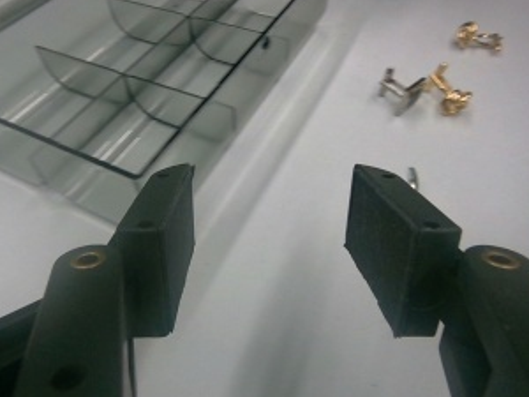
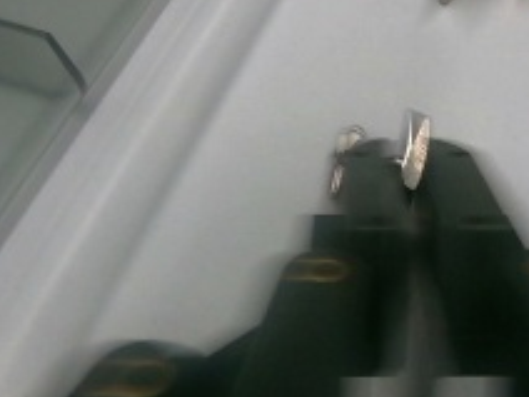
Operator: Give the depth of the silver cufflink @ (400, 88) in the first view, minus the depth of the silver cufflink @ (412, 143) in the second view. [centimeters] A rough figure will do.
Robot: 10 cm
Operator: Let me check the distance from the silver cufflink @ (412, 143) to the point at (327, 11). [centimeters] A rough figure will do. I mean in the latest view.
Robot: 5 cm
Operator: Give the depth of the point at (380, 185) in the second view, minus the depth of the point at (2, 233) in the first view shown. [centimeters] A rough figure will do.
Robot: -7 cm
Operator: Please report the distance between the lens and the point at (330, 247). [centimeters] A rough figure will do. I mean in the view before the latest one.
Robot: 15 cm
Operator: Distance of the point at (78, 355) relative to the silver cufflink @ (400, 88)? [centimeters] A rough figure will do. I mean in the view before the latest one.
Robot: 20 cm
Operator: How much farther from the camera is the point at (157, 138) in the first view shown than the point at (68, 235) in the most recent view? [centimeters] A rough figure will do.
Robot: 7 cm
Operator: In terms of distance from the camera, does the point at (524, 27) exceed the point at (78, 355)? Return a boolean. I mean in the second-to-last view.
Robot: True
